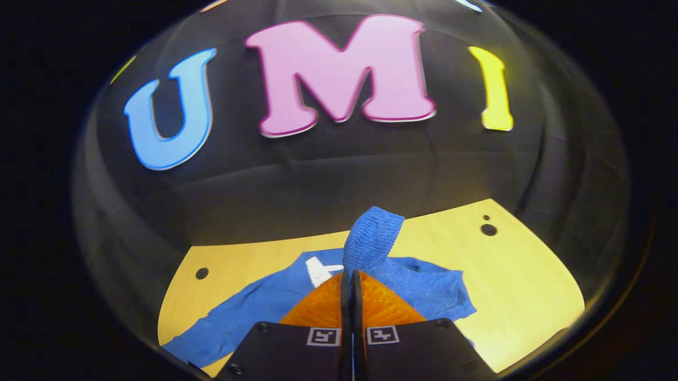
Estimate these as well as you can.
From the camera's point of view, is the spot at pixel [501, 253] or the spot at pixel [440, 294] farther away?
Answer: The spot at pixel [501, 253].
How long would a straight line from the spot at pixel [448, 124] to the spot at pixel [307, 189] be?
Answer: Approximately 15 inches.
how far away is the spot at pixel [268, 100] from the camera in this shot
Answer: Approximately 12 inches.
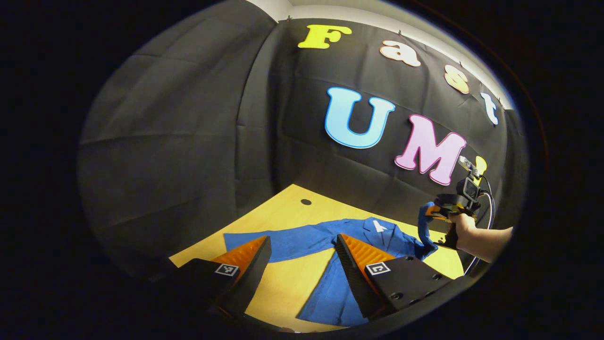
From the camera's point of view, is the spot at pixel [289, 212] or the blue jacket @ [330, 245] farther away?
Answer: The spot at pixel [289, 212].
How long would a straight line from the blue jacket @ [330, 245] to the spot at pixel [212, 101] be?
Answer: Approximately 33 inches.
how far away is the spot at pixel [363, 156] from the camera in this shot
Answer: Approximately 27 inches.
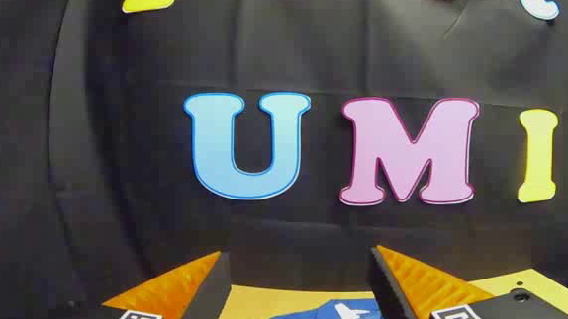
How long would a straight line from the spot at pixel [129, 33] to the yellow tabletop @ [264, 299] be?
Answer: Approximately 37 inches.
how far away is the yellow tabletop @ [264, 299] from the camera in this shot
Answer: Approximately 30 inches.
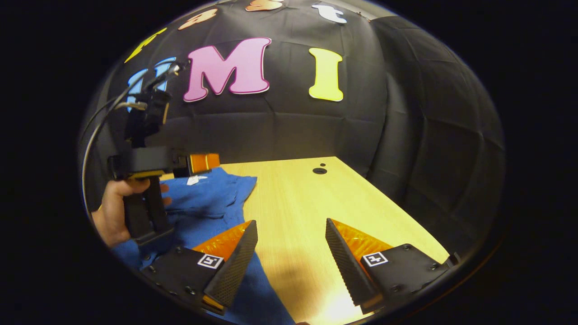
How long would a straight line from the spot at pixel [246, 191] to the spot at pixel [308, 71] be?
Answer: Approximately 22 inches.
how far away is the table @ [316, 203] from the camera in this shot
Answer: Approximately 14 inches.
